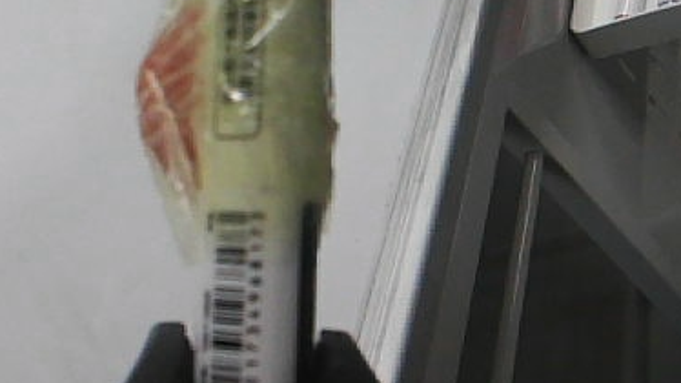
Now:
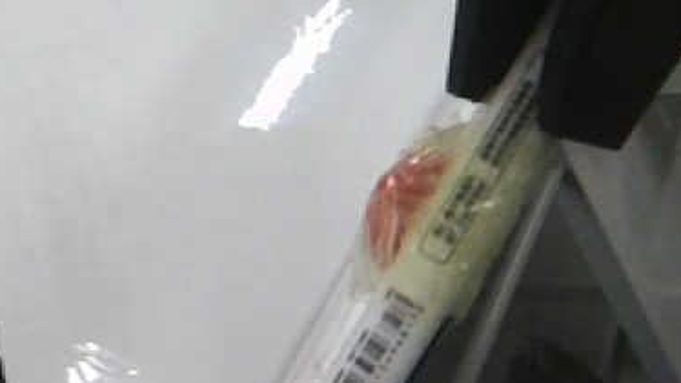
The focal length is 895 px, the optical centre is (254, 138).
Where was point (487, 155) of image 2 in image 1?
moved
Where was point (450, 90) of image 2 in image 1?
moved
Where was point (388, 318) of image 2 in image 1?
moved
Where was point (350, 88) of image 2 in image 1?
hidden
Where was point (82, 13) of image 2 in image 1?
[50, 156]
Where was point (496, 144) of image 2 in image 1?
moved
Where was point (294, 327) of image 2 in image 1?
out of view
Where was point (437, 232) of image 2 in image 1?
moved
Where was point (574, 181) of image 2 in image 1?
[556, 163]
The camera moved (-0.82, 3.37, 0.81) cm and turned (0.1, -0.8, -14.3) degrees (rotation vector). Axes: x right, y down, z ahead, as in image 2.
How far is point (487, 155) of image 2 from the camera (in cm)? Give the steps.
In image 1: it moved, so can't triangulate
Depth by eye ≈ 16.7 cm
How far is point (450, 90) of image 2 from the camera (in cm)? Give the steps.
In image 1: it moved, so can't triangulate
Depth by eye ≈ 17.7 cm
